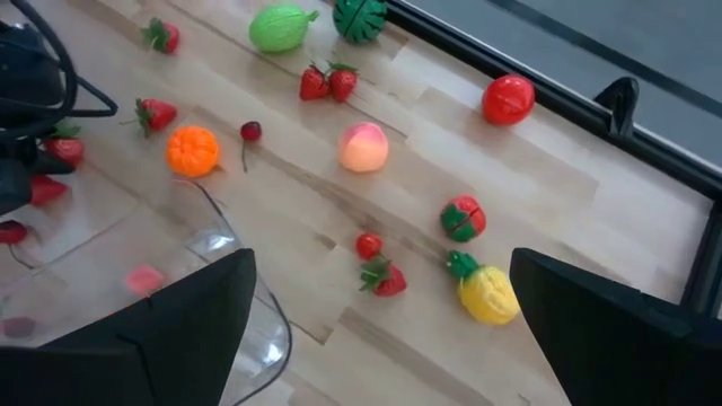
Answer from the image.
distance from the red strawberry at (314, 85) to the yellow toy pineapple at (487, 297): 27.9 centimeters.
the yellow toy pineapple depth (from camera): 32.2 centimeters.
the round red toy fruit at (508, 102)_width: 5.3 centimeters.
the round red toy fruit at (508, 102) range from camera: 39.5 centimeters.
